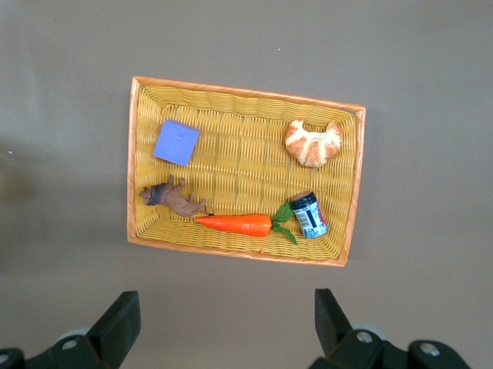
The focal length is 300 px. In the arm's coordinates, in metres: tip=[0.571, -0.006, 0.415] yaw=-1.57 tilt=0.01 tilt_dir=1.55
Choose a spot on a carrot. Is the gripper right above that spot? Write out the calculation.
Carrot: pixel (250, 224)
Spot straight below the gripper: (242, 191)
Error right in the image ≈ 0.014 m
Error up in the image ≈ -0.058 m
Image right, in the arm's axes = (cos(yaw), sin(yaw)) = (cos(-1.57), sin(-1.57)) = (0.001, -1.000)
Image up, in the arm's axes = (-sin(yaw), cos(yaw)) = (1.000, 0.001)
Move = error right · image right + error up · image up = 0.014 · (0.001, -1.000) + (-0.058) · (1.000, 0.001) = (-0.058, -0.014) m
Goal = tip + move = (0.571, -0.006) + (-0.058, -0.014) = (0.513, -0.020) m
Distance to move = √((-0.058)² + (-0.014)²) = 0.060 m
Lined up (within 0.02 m)? 0.060 ≥ 0.02, so no
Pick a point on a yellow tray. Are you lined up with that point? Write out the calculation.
Yellow tray: pixel (242, 169)
Spot straight below the gripper: (242, 191)
Error right in the image ≈ 0.000 m
Error up in the image ≈ 0.043 m
Image right, in the arm's axes = (cos(yaw), sin(yaw)) = (cos(-1.57), sin(-1.57)) = (0.001, -1.000)
Image up, in the arm's axes = (-sin(yaw), cos(yaw)) = (1.000, 0.001)
Move = error right · image right + error up · image up = 0.000 · (0.001, -1.000) + 0.043 · (1.000, 0.001) = (0.043, 0.000) m
Goal = tip + move = (0.571, -0.006) + (0.043, 0.000) = (0.614, -0.006) m
Distance to move = √(0.043² + 0.000²) = 0.043 m
Lined up (within 0.02 m)? 0.043 ≥ 0.02, so no
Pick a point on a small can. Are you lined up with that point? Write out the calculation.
Small can: pixel (305, 207)
Spot straight below the gripper: (242, 191)
Error right in the image ≈ 0.112 m
Error up in the image ≈ -0.023 m
Image right, in the arm's axes = (cos(yaw), sin(yaw)) = (cos(-1.57), sin(-1.57)) = (0.001, -1.000)
Image up, in the arm's axes = (-sin(yaw), cos(yaw)) = (1.000, 0.001)
Move = error right · image right + error up · image up = 0.112 · (0.001, -1.000) + (-0.023) · (1.000, 0.001) = (-0.023, -0.112) m
Goal = tip + move = (0.571, -0.006) + (-0.023, -0.112) = (0.548, -0.118) m
Distance to move = √((-0.023)² + (-0.112)²) = 0.114 m
Lined up (within 0.02 m)? 0.114 ≥ 0.02, so no
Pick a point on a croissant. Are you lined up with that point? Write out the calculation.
Croissant: pixel (312, 147)
Spot straight below the gripper: (242, 191)
Error right in the image ≈ 0.123 m
Error up in the image ≈ 0.082 m
Image right, in the arm's axes = (cos(yaw), sin(yaw)) = (cos(-1.57), sin(-1.57)) = (0.001, -1.000)
Image up, in the arm's axes = (-sin(yaw), cos(yaw)) = (1.000, 0.001)
Move = error right · image right + error up · image up = 0.123 · (0.001, -1.000) + 0.082 · (1.000, 0.001) = (0.082, -0.123) m
Goal = tip + move = (0.571, -0.006) + (0.082, -0.123) = (0.653, -0.129) m
Distance to move = √(0.082² + (-0.123)²) = 0.148 m
Lined up (within 0.02 m)? 0.148 ≥ 0.02, so no
